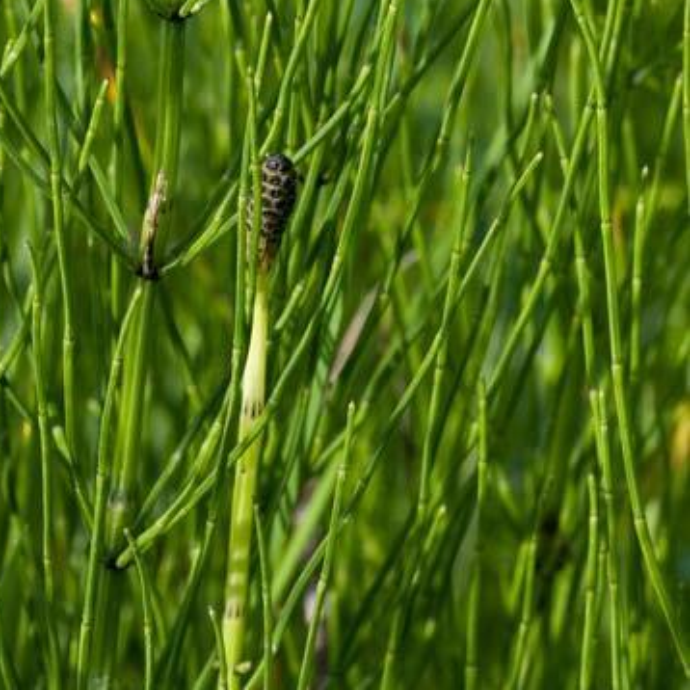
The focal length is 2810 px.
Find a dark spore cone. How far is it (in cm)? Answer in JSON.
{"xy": [276, 201], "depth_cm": 45.8}
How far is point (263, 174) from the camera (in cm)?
45.9
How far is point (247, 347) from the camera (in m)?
0.467
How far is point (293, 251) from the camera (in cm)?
49.9
